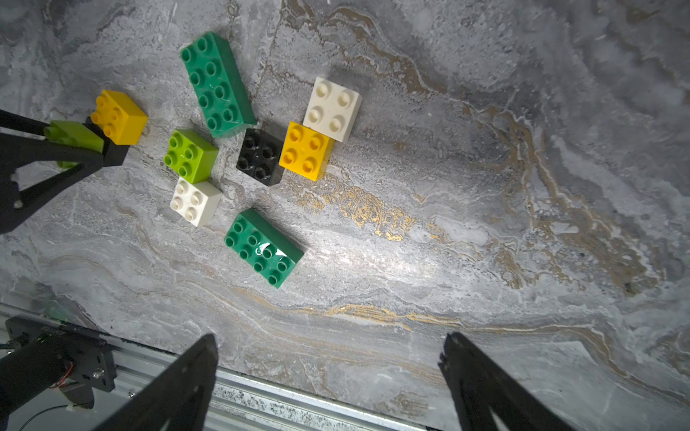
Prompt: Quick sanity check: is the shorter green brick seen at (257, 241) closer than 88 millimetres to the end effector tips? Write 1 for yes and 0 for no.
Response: 0

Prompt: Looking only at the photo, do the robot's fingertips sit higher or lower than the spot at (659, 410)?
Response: higher

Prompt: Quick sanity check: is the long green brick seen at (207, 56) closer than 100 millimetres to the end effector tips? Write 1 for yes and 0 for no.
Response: 0

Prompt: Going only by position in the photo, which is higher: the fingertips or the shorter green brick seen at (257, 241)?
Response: the shorter green brick seen at (257, 241)

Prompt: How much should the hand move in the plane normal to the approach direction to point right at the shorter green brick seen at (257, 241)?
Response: left 66 millimetres, down 24 millimetres

